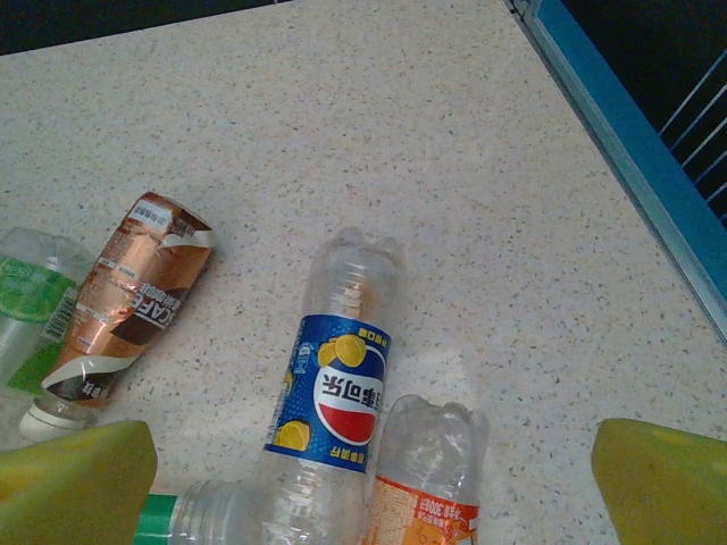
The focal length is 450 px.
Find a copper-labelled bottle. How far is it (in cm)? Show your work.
Pixel: (138, 295)
Opposite edges: (76, 304), (147, 347)
Span in the image = √((147 - 76)² + (347 - 304)²) = 83 px
Actual span ≈ 4.9 cm
Depth = focal length × actual span / span in the image = 450 × 4.9 / 83 = 26.6 cm
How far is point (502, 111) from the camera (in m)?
0.392
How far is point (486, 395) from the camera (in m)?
0.285
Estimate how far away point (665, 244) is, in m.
0.332
